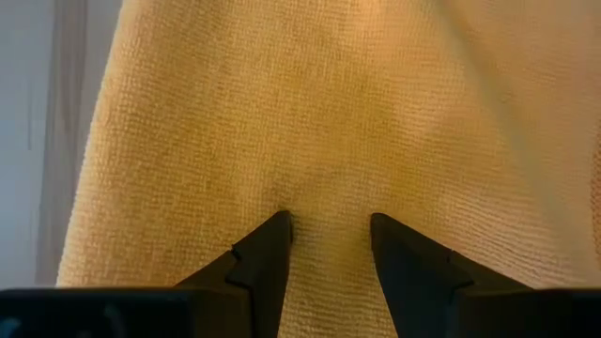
Prompt: In the actual world, the spot at <89, 234> is how far from the spot at <353, 314>?
A. 0.088 meters
B. 0.050 meters
Response: A

Prompt: is the spot at <353, 314> closer than 0.2 meters to the camera
A. No
B. Yes
Response: B

Prompt: How much is the distance from the spot at <377, 238> to the spot at <526, 201>?
A. 0.059 meters
B. 0.032 meters
C. 0.111 meters
D. 0.207 meters
Response: A

Prompt: Which has the larger depth value, the spot at <434, 43> or the spot at <89, 234>?
A. the spot at <89, 234>
B. the spot at <434, 43>
Response: B

Prompt: Camera-to-spot at <91, 166> range?
A. 0.094 meters
B. 0.201 meters
C. 0.044 meters
D. 0.428 meters
Response: A

Prompt: Judging from the image, how far is the spot at <434, 43> from the spot at <91, 166>?
A. 0.126 meters
B. 0.210 meters
Response: A

